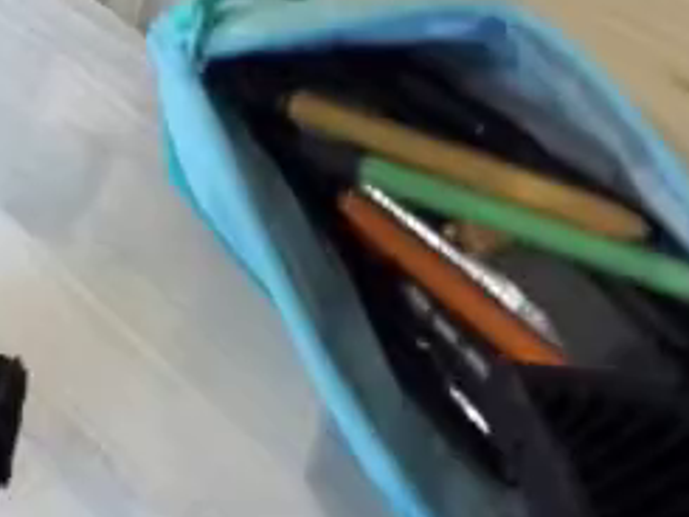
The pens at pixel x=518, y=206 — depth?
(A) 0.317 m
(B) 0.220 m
(A) 0.317 m
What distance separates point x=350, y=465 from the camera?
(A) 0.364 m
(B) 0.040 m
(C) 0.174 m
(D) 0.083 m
(A) 0.364 m
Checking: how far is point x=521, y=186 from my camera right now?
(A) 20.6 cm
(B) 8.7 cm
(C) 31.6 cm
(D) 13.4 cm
(C) 31.6 cm
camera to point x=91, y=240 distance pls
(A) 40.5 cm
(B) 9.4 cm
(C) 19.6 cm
(A) 40.5 cm
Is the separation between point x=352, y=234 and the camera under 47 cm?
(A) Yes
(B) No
(A) Yes
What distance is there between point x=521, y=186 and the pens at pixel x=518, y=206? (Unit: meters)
0.006 m
